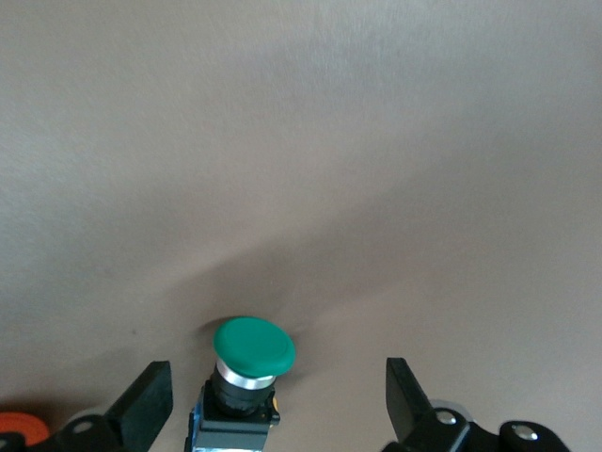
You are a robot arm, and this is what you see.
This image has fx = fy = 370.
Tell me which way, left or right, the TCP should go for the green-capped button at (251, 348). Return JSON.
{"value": "left"}

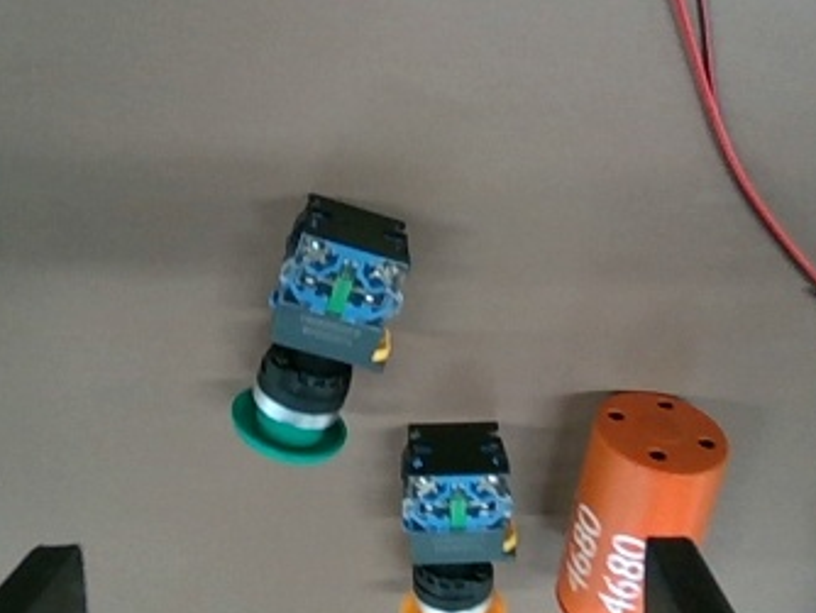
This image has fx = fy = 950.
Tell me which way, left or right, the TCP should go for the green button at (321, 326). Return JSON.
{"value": "left"}

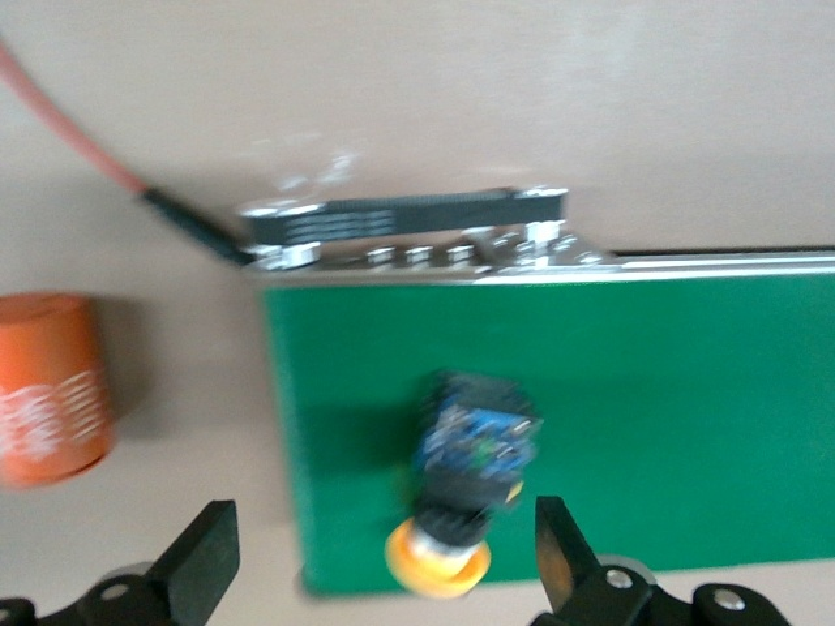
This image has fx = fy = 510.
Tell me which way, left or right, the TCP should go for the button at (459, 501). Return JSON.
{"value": "right"}

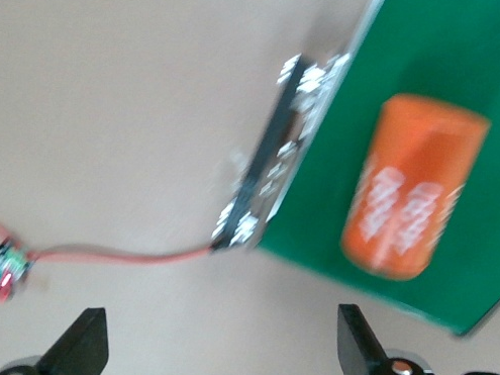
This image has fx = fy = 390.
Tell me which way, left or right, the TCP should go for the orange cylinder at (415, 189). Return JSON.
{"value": "right"}

